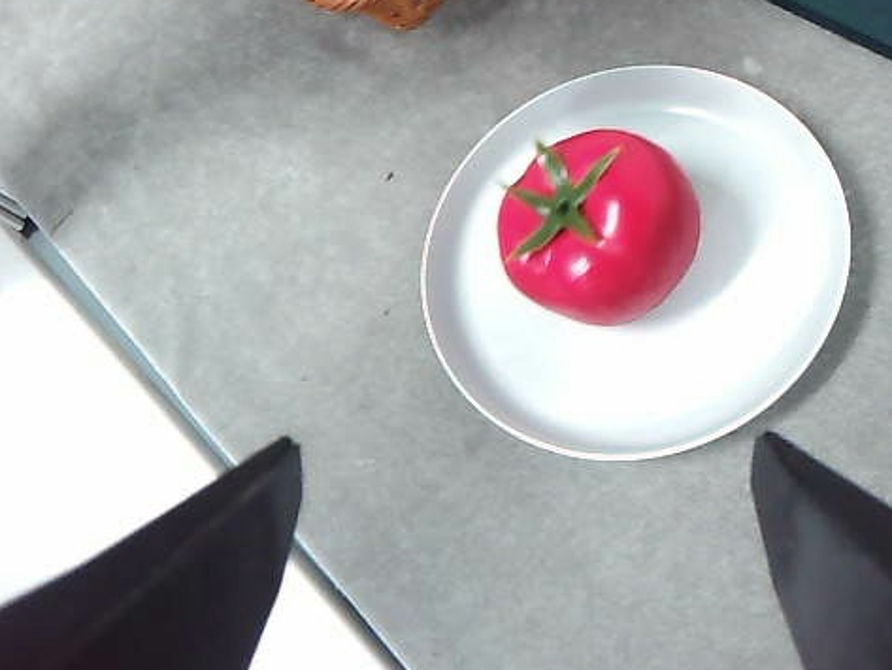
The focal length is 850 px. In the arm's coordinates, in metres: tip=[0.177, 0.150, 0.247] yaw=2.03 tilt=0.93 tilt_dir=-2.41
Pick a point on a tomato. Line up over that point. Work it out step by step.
Tomato: at (598, 223)
Going straight down, the gripper lands at: (731, 631)
Error right in the picture ≈ -0.025 m
Error up in the picture ≈ 0.136 m
Picture right, in the arm's axes = (cos(yaw), sin(yaw)) = (cos(2.03), sin(2.03)) = (-0.443, 0.896)
Picture up, in the arm's axes = (-sin(yaw), cos(yaw)) = (-0.896, -0.443)
Move = error right × picture right + error up × picture up = -0.025 × (-0.443, 0.896) + 0.136 × (-0.896, -0.443) = (-0.111, -0.083) m
New position = tip + move = (0.177, 0.150) + (-0.111, -0.083) = (0.066, 0.067) m
Length of the move = √((-0.111)² + (-0.083)²) = 0.139 m
Lined up before the move (within 0.02 m)? 0.139 ≥ 0.02, so no
